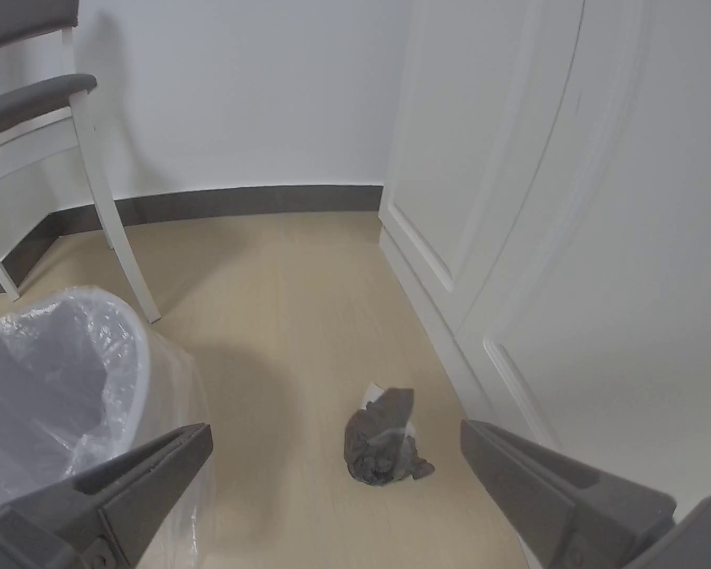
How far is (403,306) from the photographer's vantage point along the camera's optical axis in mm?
597

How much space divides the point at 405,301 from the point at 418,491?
383mm

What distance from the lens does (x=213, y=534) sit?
0.231m

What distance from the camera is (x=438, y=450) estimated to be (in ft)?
1.207

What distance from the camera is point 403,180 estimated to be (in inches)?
22.06

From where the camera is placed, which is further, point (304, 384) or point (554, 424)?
point (304, 384)

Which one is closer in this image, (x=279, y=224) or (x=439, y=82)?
(x=439, y=82)

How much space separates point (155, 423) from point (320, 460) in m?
0.259

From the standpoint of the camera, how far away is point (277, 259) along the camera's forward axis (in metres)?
0.660

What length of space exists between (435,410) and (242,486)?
1.033 ft

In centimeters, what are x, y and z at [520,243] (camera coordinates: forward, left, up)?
(29.0, -19.1, 4.7)

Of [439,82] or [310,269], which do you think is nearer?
[439,82]

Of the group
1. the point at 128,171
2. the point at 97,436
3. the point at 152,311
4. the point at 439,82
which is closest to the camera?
the point at 97,436

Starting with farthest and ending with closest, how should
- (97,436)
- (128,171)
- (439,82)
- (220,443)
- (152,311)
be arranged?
(128,171) > (152,311) > (439,82) > (220,443) > (97,436)

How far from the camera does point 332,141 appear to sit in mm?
739

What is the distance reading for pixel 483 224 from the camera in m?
0.351

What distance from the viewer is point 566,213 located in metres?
0.227

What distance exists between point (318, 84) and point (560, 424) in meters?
0.840

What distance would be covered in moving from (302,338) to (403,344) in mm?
192

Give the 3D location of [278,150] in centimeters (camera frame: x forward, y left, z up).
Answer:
(71.5, 21.3, 38.3)

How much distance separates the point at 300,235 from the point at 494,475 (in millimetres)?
737

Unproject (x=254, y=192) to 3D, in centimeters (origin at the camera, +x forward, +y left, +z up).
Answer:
(77.1, 30.1, 28.1)

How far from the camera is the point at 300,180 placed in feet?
2.596
